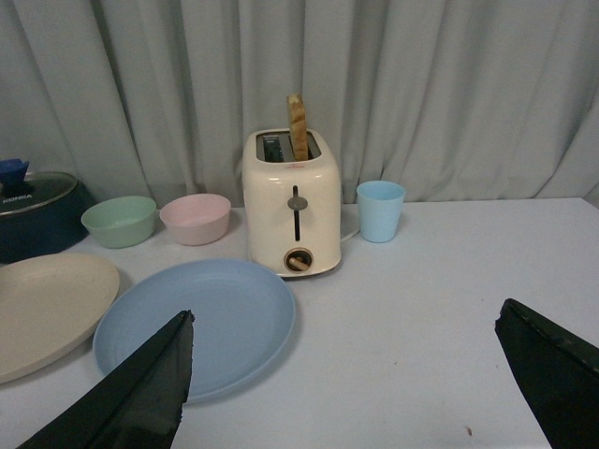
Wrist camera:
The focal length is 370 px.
- Does the small green bowl measure wider than 70 mm across? True or false?
- True.
- The cream two-slot toaster width? Reply in plain English.
- The real-world width of the cream two-slot toaster is close to 125 mm.
- Length of the cream two-slot toaster (longest side)? Reply in plain English.
- In the real world, the longest dimension of the cream two-slot toaster is about 194 mm.
- what depth is the small green bowl at
Reply in plain English.
- The image puts the small green bowl at a depth of 586 mm.
- If you measured straight from the cream two-slot toaster at (292,196) to the small green bowl at (110,229) with a ruler, what would you get? Reply in plain English.
- Going straight from the cream two-slot toaster at (292,196) to the small green bowl at (110,229) covers 317 mm.
- What is the depth value of the cream two-slot toaster? Reply in plain English.
- In this image, the depth of the cream two-slot toaster is roughly 462 mm.
